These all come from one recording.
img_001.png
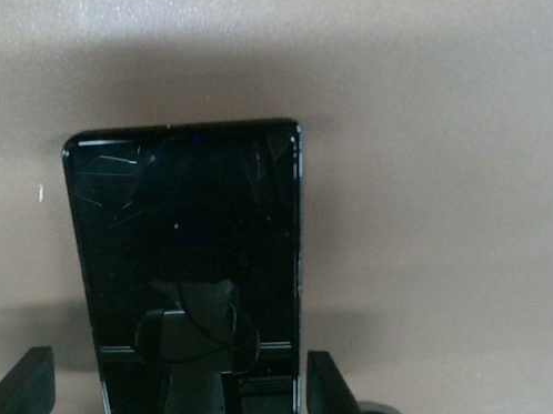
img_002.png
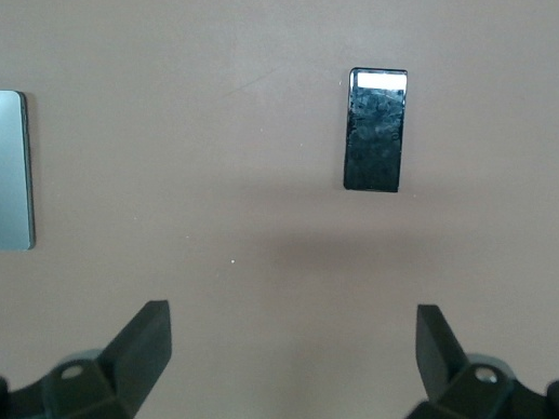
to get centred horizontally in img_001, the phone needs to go right.
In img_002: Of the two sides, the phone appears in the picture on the right.
